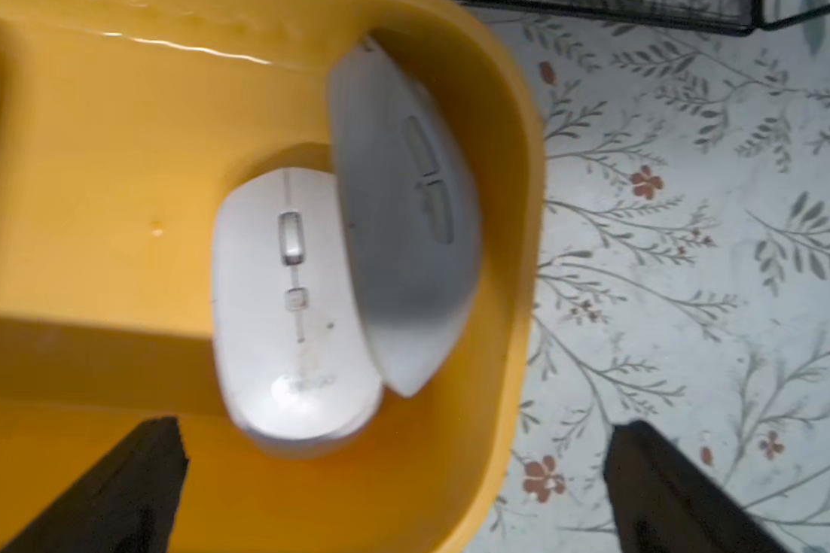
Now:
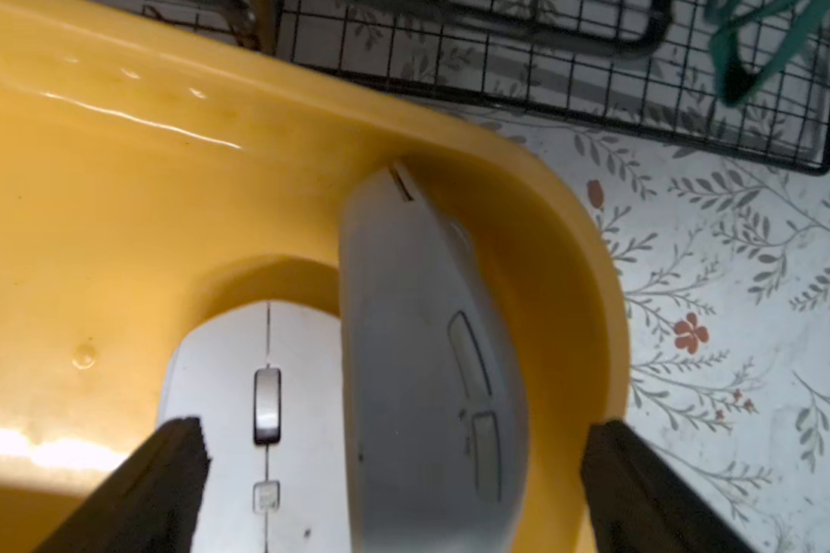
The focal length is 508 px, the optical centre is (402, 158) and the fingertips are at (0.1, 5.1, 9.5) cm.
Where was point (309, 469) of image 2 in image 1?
[326, 279]
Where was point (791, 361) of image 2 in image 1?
[743, 201]
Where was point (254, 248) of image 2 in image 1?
[273, 138]
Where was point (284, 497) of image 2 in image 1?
[310, 300]
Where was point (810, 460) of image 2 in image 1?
[772, 286]
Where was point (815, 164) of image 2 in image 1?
[741, 27]
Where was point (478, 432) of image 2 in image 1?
[431, 195]
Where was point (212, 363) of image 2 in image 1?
[248, 213]
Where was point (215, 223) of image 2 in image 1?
[241, 121]
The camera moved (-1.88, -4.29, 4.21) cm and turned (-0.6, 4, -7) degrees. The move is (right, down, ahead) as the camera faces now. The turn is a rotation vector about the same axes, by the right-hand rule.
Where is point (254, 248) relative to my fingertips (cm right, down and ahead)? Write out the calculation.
Same point in image 1: (273, 138)
Lens distortion: small
Corrected for the turn = (273, 138) rotated by (0.6, -4, 7) degrees = (238, 114)
Parallax in y = 114 - 248 = -134 px
Pixels from centre = 114 - 158 = -44 px
Depth = (focal length · move down - pixels from centre · move ahead) / parallax = (508 · (-4.29) - (-44) · 4.21) / (-134) = (-2179.32 - (-185.24)) / (-134) = -1994.08 / (-134) = 14.9 cm
Right of the camera = (x - centre x) · depth / focal length = (254 - 402) · 14.9 / 508 = -4.3 cm
Down from the camera = (y - centre y) · depth / focal length = (248 - 158) · 14.9 / 508 = 2.6 cm
Offset = (right, down, depth) - fingertips = (-4.3, 2.6, 14.9) - (0.1, 5.1, 9.5) = (-4.4, -2.5, 5.4) cm
Is that point where the fingertips would close? no
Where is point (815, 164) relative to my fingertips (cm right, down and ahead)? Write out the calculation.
Same point in image 1: (741, 27)
Lens distortion: small
Corrected for the turn = (741, 27) rotated by (0.6, -4, 7) degrees = (706, 66)
Parallax in x = 706 - 815 = -109 px
Pixels from centre = 706 - 402 = 304 px
Depth = (focal length · move right - pixels from centre · move ahead) / parallax = (508 · (-1.88) - 304 · 4.21) / (-109) = (-955.04 - 1279.84) / (-109) = -2234.88 / (-109) = 20.5 cm
Right of the camera = (x - centre x) · depth / focal length = (815 - 402) · 20.5 / 508 = 16.7 cm
Down from the camera = (y - centre y) · depth / focal length = (164 - 158) · 20.5 / 508 = 0.2 cm
Offset = (right, down, depth) - fingertips = (16.7, 0.2, 20.5) - (0.1, 5.1, 9.5) = (16.6, -4.9, 11.0) cm
Is that point where the fingertips would close? no
